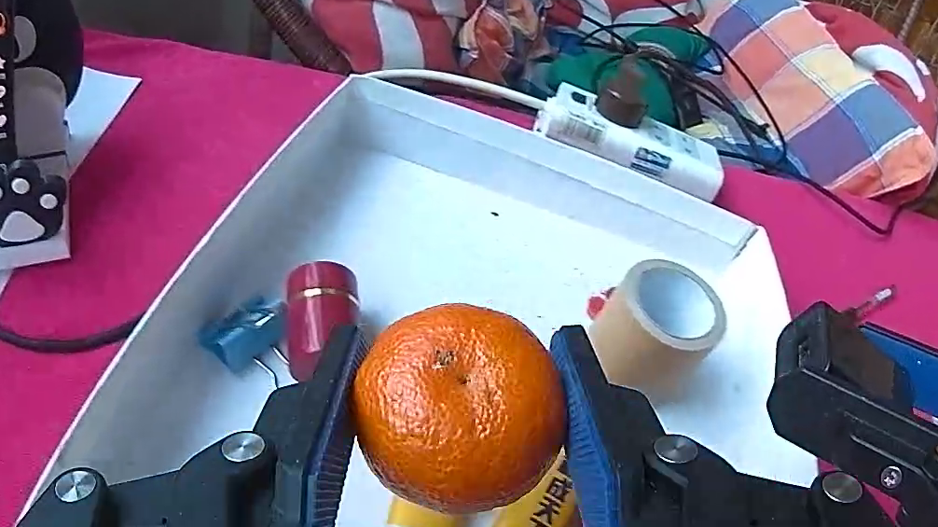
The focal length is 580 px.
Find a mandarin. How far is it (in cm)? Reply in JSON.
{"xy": [459, 404], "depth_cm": 9.1}
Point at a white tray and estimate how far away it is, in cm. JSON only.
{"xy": [463, 192], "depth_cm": 31.4}
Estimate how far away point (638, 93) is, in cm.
35.6
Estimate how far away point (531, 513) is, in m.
0.175
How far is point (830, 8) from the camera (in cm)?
55.7
